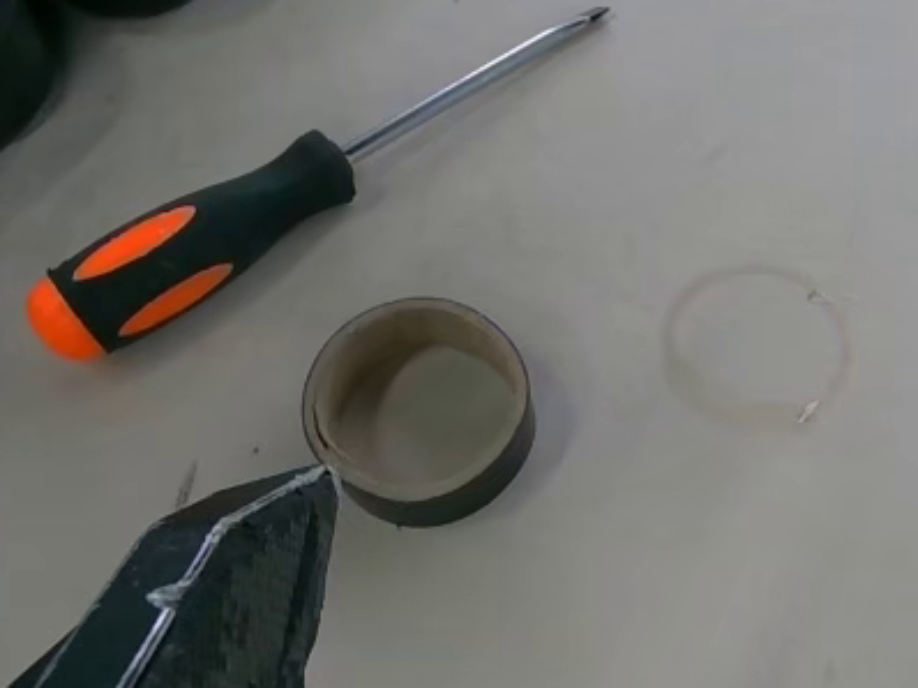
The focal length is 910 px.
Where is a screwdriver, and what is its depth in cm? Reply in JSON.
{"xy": [134, 280], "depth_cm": 21.8}
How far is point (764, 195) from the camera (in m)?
0.237
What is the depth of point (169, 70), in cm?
26.1
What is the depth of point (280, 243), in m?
0.236
